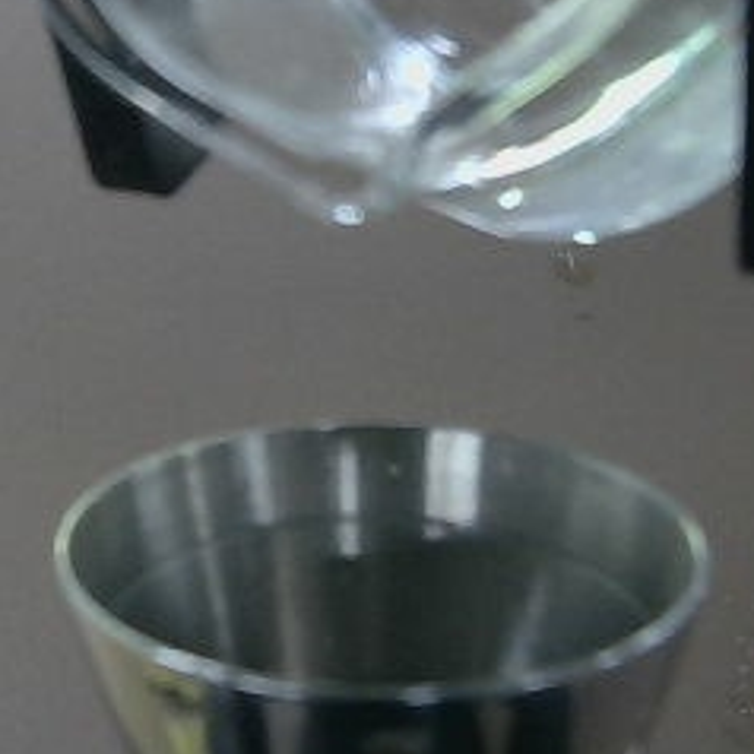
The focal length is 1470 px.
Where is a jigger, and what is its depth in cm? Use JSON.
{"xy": [381, 644], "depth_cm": 12.9}
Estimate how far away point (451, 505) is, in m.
0.127
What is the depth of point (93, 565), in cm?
11.5
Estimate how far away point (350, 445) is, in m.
0.128
